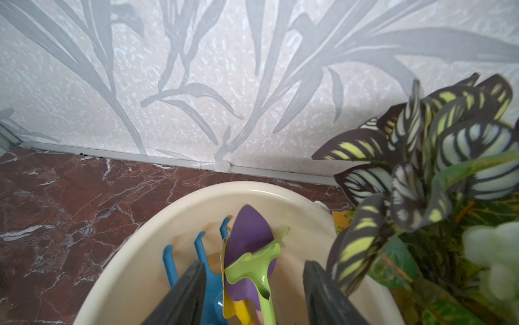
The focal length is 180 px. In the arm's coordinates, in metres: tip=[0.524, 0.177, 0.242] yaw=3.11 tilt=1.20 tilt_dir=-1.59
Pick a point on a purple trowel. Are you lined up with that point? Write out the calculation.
Purple trowel: at (251, 235)
Going straight down, the gripper lands at: (257, 307)
Gap right in the image ~ -0.006 m
Gap up in the image ~ 0.052 m
Image right, in the arm's axes = (cos(yaw), sin(yaw)) = (cos(3.11), sin(3.11)) = (-1.000, 0.032)
Image up, in the arm's axes = (-sin(yaw), cos(yaw)) = (-0.032, -1.000)
Move = gap right * image right + gap up * image up = -0.006 * (-1.000, 0.032) + 0.052 * (-0.032, -1.000) = (0.004, -0.052) m
Target = tip + move = (0.524, 0.177) + (0.004, -0.052) = (0.528, 0.125) m
Length of the move = sqrt(0.004**2 + (-0.052)**2) = 0.052 m
Lined up (within 0.02 m)? 0.052 >= 0.02, so no
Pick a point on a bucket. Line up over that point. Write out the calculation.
Bucket: at (130, 288)
Going straight down, the gripper lands at: (257, 307)
Gap right in the image ~ -0.101 m
Gap up in the image ~ 0.003 m
Image right, in the arm's axes = (cos(yaw), sin(yaw)) = (cos(3.11), sin(3.11)) = (-1.000, 0.032)
Image up, in the arm's axes = (-sin(yaw), cos(yaw)) = (-0.032, -1.000)
Move = gap right * image right + gap up * image up = -0.101 * (-1.000, 0.032) + 0.003 * (-0.032, -1.000) = (0.101, -0.006) m
Target = tip + move = (0.524, 0.177) + (0.101, -0.006) = (0.625, 0.171) m
Length of the move = sqrt(0.101**2 + (-0.006)**2) = 0.101 m
Lined up already (within 0.02 m)? 0.101 >= 0.02, so no
